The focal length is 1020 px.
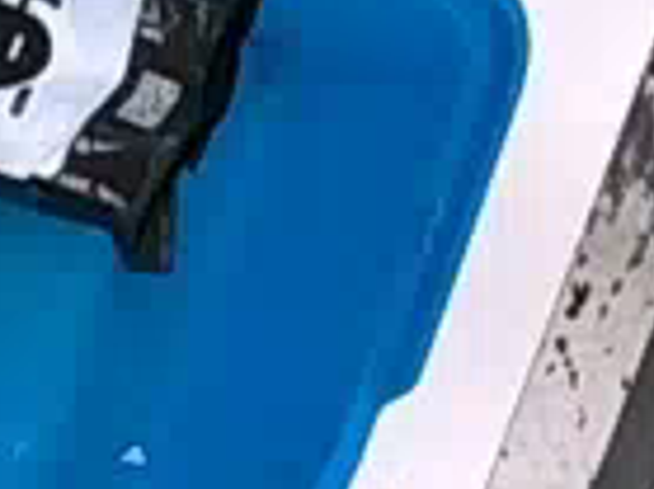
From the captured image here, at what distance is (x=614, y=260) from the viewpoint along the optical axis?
6.502 feet

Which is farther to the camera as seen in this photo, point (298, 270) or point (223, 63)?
point (298, 270)

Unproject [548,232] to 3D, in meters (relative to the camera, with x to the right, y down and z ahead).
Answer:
(0.100, -0.005, 0.460)

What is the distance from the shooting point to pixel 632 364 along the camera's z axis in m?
2.145

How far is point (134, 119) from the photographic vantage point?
0.253m

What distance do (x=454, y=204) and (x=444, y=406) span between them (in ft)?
0.539

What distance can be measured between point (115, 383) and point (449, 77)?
0.139 m

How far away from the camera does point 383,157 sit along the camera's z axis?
0.302 m

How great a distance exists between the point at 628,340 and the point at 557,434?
261 mm

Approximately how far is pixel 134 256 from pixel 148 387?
6.2 cm

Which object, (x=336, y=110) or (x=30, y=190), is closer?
(x=30, y=190)

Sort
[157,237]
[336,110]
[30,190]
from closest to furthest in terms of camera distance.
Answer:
[30,190], [157,237], [336,110]

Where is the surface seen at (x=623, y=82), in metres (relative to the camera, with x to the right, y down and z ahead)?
(0.136, -0.074, 0.471)

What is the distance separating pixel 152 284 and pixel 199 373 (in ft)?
0.104

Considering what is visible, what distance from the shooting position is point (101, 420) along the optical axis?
1.048ft

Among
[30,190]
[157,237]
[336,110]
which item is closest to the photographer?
[30,190]

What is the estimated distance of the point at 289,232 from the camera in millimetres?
313

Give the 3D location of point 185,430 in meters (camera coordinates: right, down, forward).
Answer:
(-0.044, 0.059, 0.320)

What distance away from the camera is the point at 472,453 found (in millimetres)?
462

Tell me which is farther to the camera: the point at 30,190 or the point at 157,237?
the point at 157,237

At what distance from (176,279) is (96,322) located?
0.091 ft

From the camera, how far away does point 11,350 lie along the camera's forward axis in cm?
29.3

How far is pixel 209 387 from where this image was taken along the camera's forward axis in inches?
12.51
